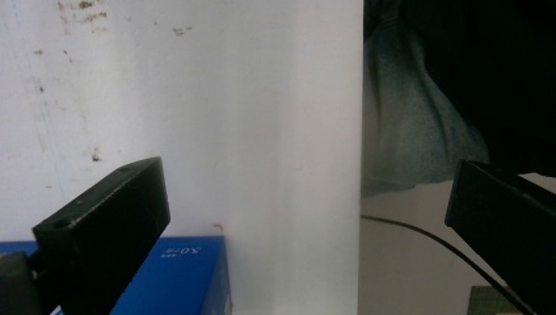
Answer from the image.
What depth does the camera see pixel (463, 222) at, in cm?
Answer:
Pixel (463, 222) has a depth from the camera of 8.8 centimetres.
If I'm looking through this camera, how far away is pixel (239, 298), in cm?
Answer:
From the lens, pixel (239, 298) is about 31.3 centimetres away.
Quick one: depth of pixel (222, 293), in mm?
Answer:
Pixel (222, 293) sits 264 millimetres from the camera.
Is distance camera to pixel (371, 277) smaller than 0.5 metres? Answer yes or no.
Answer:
no
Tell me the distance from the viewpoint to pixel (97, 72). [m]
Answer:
Pixel (97, 72) appears at a camera distance of 0.255 metres.
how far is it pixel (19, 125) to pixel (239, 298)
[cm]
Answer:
The Euclidean distance from pixel (19, 125) to pixel (239, 298) measures 27.7 centimetres.
